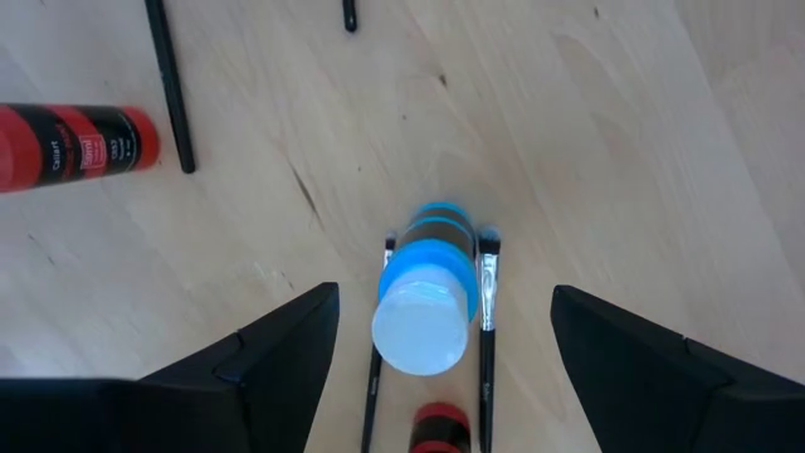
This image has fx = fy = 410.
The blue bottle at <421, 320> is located 8 mm from the end effector's fingertips.
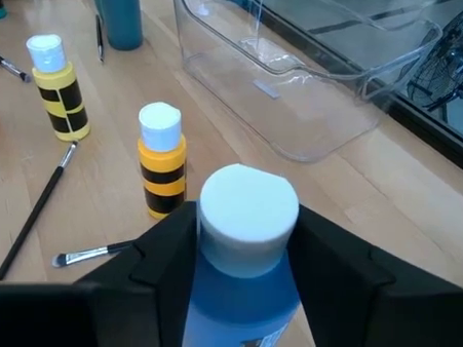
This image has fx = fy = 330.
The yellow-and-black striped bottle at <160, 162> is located 124 mm from the end effector's fingertips.
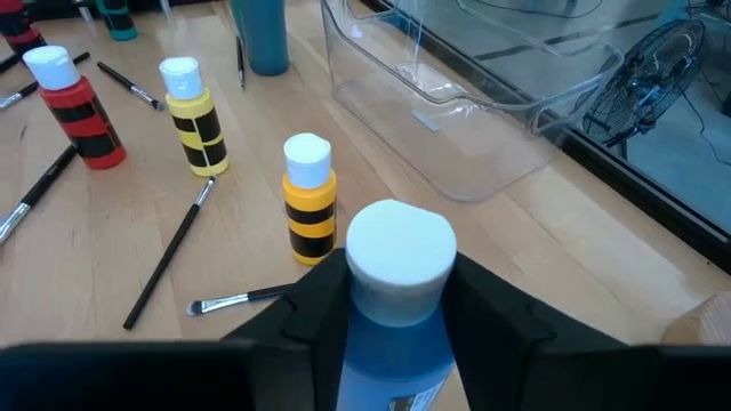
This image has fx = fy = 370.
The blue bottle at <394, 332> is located 21 mm from the end effector's fingertips.
